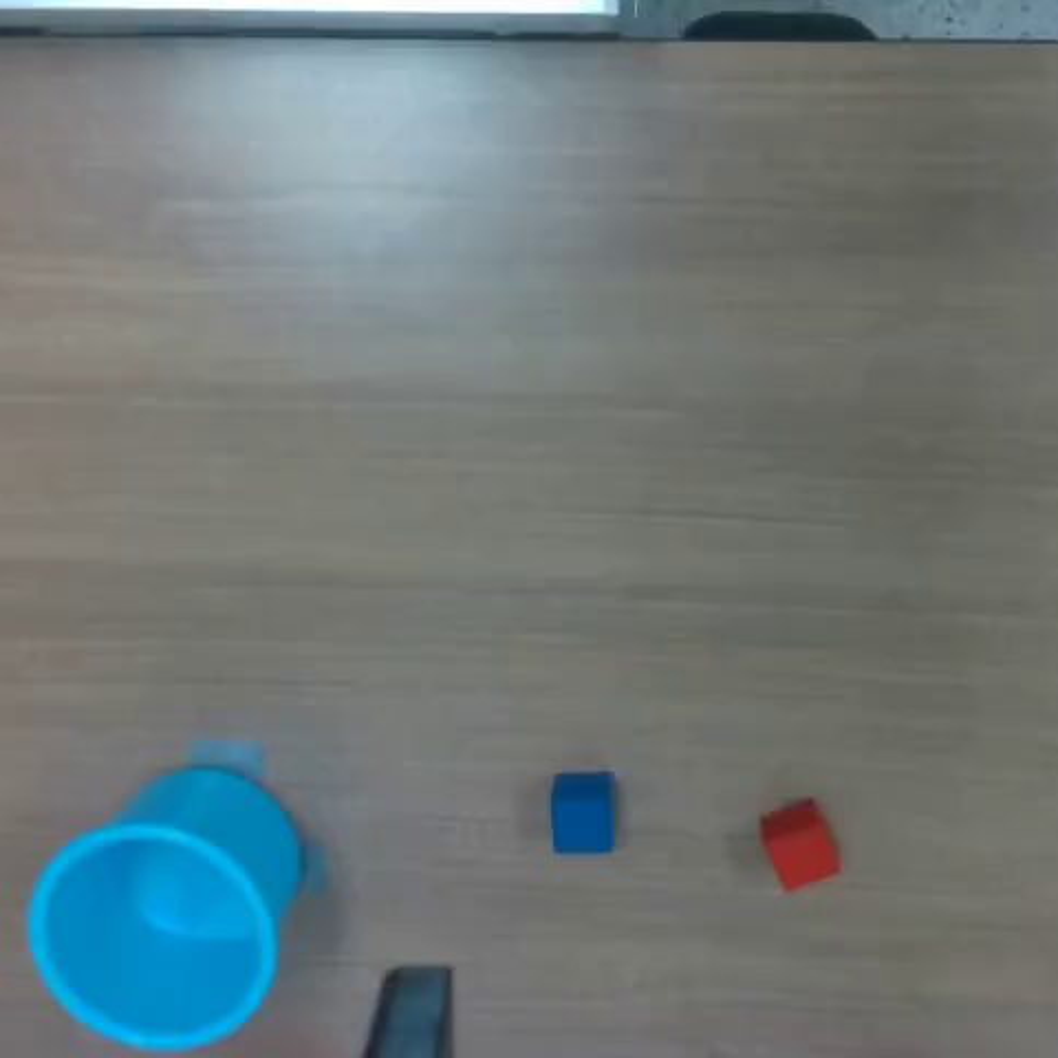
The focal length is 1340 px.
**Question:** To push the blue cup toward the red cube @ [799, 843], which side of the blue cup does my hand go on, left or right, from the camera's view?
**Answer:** Left

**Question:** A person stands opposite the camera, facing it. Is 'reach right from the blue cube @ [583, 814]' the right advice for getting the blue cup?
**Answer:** Yes

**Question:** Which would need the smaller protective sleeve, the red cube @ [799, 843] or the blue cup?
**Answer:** The red cube

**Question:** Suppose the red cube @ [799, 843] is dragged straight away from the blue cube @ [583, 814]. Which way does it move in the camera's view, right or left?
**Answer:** Right

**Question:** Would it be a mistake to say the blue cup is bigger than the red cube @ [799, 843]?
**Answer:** No

